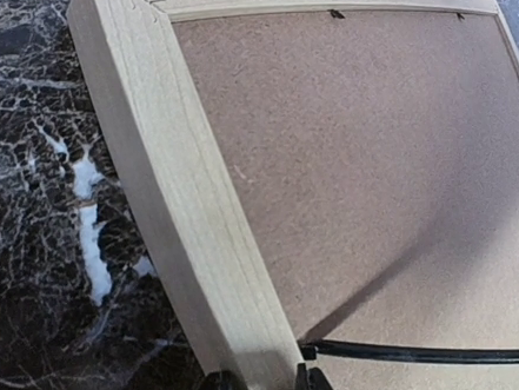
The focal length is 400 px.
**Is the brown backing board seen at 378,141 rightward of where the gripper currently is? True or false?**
True.

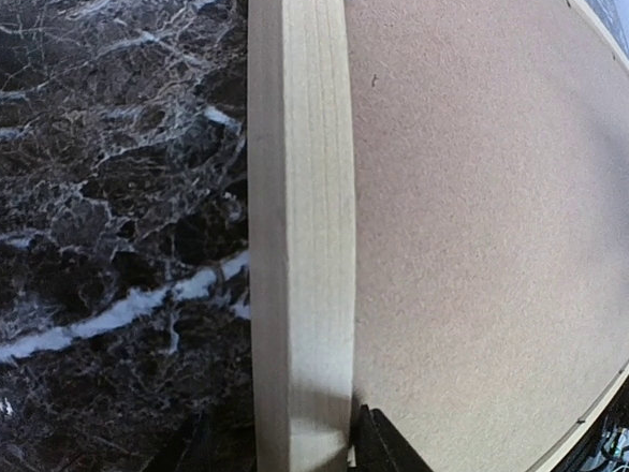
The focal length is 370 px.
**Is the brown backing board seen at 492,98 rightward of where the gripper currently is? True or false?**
True.

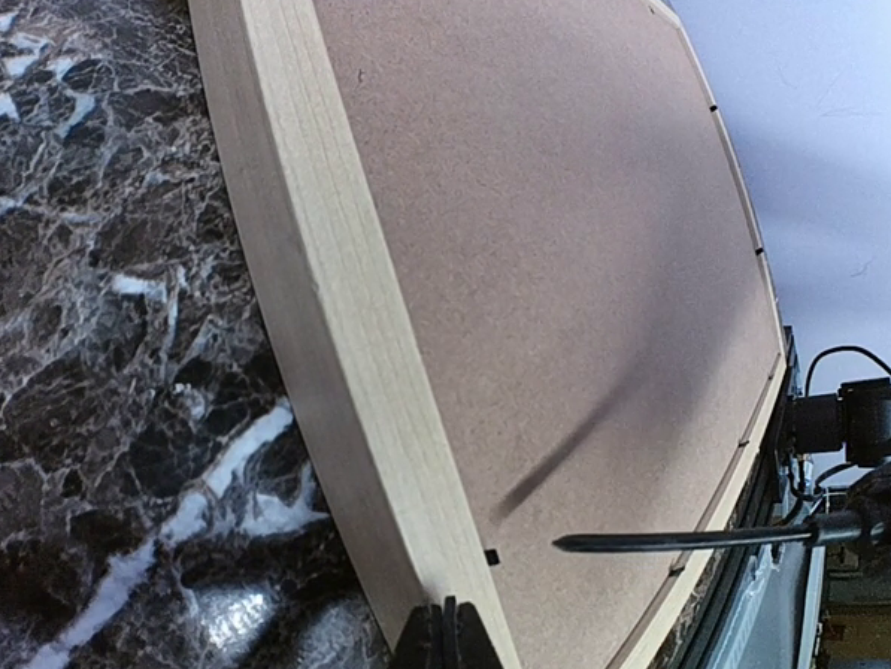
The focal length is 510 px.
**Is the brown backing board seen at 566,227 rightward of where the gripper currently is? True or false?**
True.

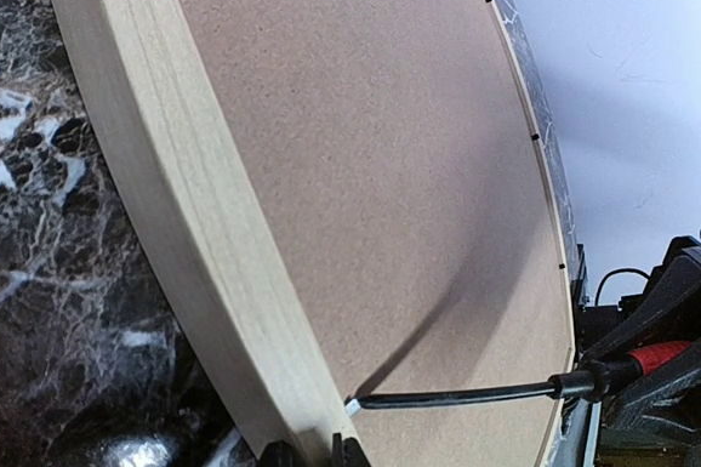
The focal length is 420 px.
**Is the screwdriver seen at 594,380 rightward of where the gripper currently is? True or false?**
True.

